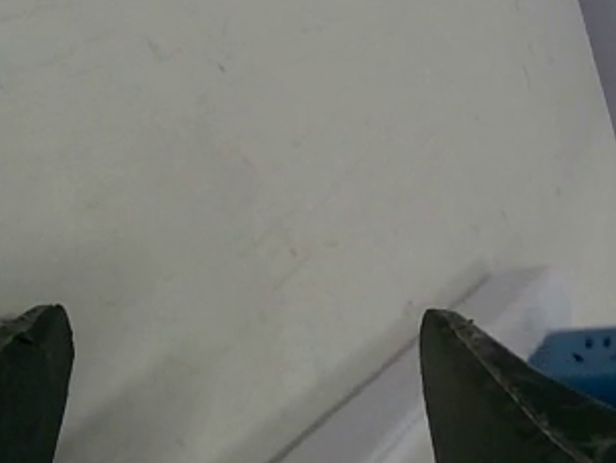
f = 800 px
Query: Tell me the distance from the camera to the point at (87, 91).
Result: about 6.6 inches
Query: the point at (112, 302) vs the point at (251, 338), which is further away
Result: the point at (251, 338)
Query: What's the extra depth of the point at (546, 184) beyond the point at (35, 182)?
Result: about 11.5 inches
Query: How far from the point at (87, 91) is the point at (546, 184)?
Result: about 12.9 inches
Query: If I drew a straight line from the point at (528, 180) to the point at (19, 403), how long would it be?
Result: about 13.4 inches
